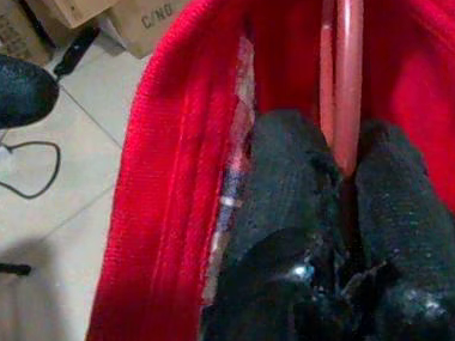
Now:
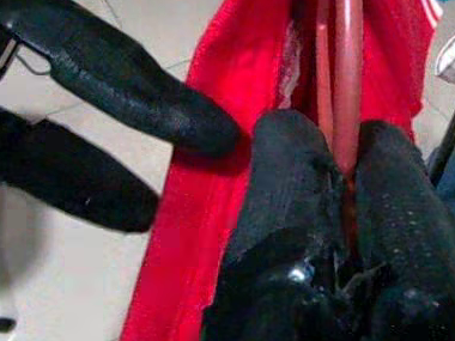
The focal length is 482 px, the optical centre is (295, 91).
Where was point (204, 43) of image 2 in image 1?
moved
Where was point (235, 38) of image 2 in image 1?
moved
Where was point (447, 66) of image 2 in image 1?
hidden
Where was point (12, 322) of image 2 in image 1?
out of view
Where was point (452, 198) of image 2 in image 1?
out of view
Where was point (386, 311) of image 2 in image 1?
on the gripper
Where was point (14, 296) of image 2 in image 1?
out of view
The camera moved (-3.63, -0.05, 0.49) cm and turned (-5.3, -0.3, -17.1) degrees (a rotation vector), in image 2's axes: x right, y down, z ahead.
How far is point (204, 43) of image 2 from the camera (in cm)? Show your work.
Match in image 1: it moved, so can't triangulate
Depth by eye ≈ 13.4 cm
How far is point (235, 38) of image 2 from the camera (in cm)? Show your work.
Match in image 1: it moved, so can't triangulate
Depth by eye ≈ 13.5 cm
